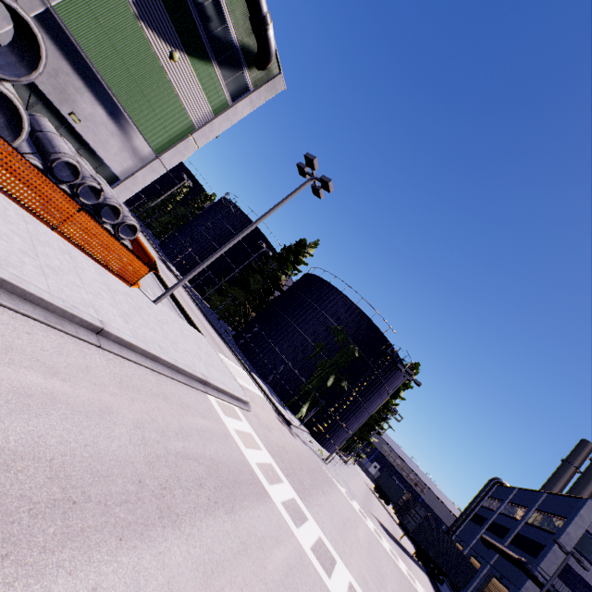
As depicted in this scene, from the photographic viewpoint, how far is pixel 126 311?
9219 mm

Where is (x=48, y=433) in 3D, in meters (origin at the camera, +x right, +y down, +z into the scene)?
(-3.26, 1.81, 3.90)

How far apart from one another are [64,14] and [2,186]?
33.2 feet

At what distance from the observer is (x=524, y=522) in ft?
106

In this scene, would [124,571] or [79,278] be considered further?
[79,278]

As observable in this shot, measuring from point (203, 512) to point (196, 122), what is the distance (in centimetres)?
2014

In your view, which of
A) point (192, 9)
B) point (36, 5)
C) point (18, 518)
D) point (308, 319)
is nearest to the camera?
point (18, 518)

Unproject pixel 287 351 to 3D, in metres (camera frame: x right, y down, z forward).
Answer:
(-0.89, 5.68, 30.06)

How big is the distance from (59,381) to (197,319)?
18.5 meters

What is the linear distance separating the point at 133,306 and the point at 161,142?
12460 millimetres

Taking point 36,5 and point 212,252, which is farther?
point 212,252

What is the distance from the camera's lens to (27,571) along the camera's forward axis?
8.69 ft

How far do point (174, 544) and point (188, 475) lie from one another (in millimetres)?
1667

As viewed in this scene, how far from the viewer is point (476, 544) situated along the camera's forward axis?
3734 centimetres

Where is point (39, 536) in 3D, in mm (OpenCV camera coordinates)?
(-2544, 2379, 2934)

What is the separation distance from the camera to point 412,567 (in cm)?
2258

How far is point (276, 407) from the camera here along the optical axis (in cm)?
2261

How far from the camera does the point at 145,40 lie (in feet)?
48.1

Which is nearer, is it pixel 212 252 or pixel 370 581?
pixel 370 581

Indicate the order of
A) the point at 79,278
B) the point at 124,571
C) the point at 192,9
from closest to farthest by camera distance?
the point at 124,571 → the point at 79,278 → the point at 192,9

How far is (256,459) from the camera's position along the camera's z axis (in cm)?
1031

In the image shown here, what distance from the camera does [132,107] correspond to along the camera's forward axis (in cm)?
1592

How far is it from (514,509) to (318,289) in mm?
36688
